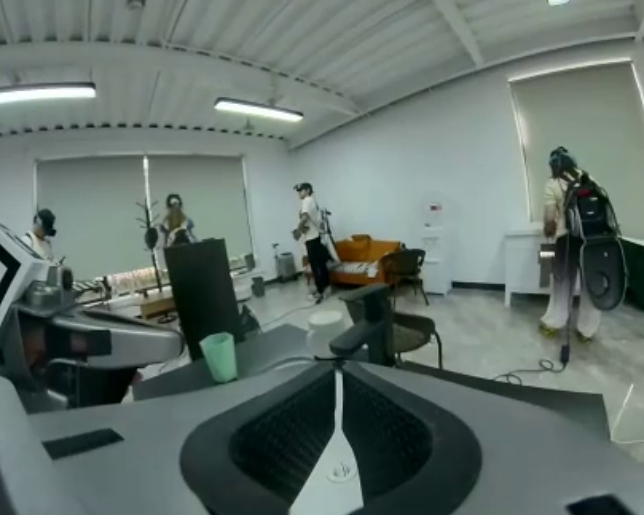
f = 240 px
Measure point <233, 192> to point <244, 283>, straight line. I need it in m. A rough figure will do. 1.7 meters
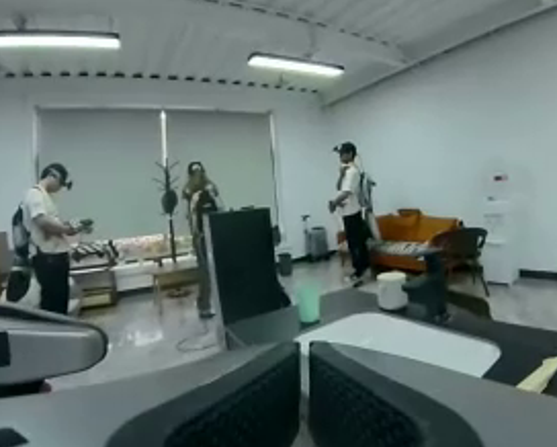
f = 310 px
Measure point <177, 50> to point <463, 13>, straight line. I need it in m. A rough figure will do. 3.3 meters
